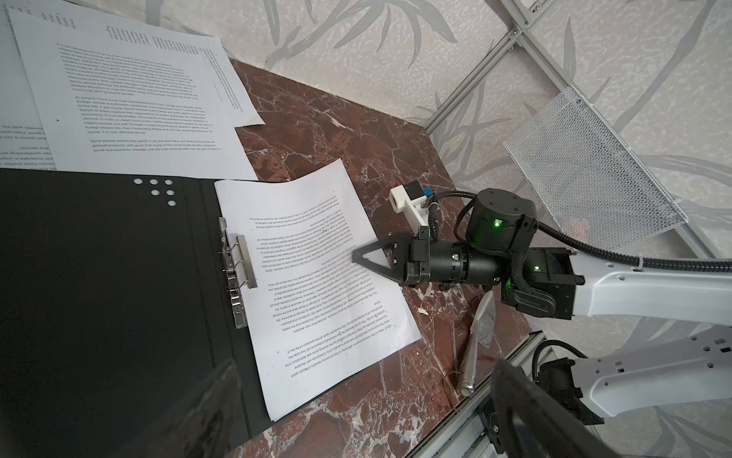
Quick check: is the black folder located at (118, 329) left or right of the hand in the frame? Left.
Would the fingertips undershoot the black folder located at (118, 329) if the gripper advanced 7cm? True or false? True.
